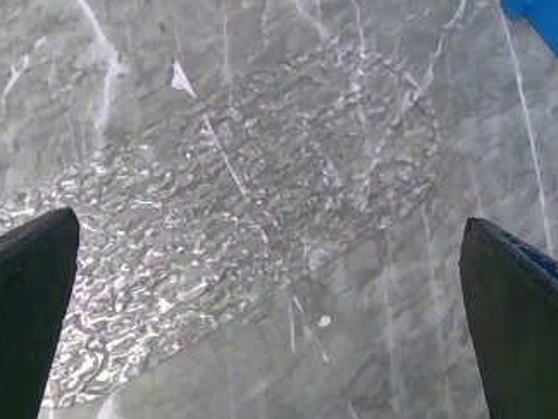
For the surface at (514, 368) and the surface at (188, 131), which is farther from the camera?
The surface at (188, 131).
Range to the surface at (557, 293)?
Roughly 9.9cm.
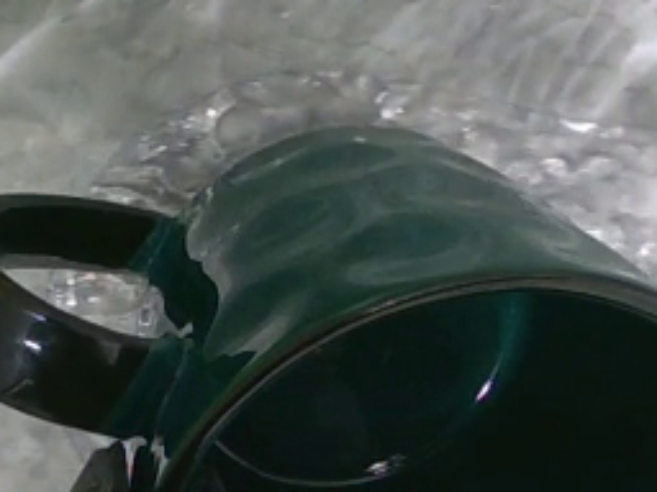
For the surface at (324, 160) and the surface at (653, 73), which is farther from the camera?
The surface at (653, 73).
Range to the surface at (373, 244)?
Roughly 13.8cm.
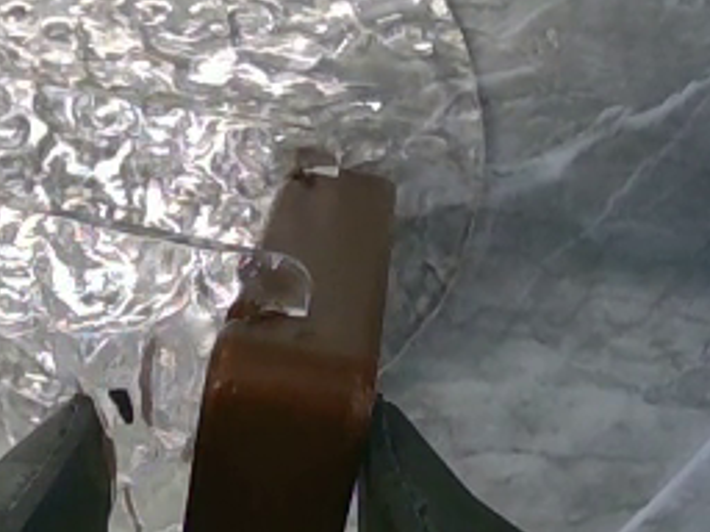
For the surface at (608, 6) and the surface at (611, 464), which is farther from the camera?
The surface at (611, 464).
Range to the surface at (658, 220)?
Roughly 19.9cm.
